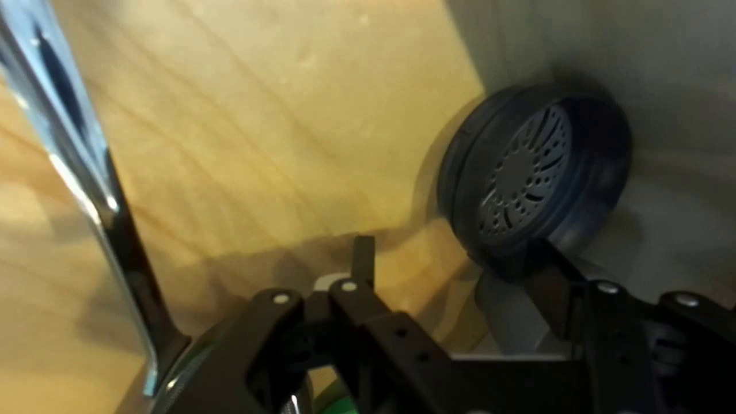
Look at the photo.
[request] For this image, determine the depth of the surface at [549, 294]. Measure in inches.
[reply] Approximately 5.5 inches
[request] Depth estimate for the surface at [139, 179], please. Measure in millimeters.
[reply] Approximately 115 millimeters
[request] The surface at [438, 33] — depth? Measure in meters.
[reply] Approximately 0.146 meters
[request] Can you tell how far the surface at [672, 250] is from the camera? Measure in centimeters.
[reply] Approximately 19.1 centimeters
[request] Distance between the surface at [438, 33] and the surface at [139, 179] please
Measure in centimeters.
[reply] Approximately 10.6 centimeters
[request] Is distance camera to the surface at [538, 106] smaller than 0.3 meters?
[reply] Yes
